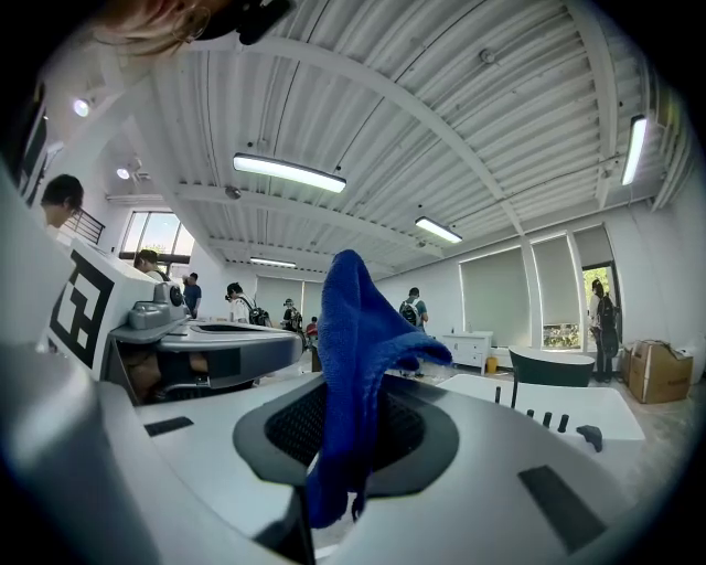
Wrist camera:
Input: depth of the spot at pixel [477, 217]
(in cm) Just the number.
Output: 243.1
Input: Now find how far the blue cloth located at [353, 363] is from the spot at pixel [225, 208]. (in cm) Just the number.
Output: 339.6
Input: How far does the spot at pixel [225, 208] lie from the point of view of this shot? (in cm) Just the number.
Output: 230.6
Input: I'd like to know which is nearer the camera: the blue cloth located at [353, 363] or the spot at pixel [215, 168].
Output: blue cloth located at [353, 363]
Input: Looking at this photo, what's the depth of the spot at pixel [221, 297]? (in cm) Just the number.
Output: 413.0
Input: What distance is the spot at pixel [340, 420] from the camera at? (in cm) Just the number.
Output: 8.2
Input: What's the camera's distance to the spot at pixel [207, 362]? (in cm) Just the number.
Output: 8.3
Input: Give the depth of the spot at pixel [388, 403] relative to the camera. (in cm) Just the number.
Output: 7.6
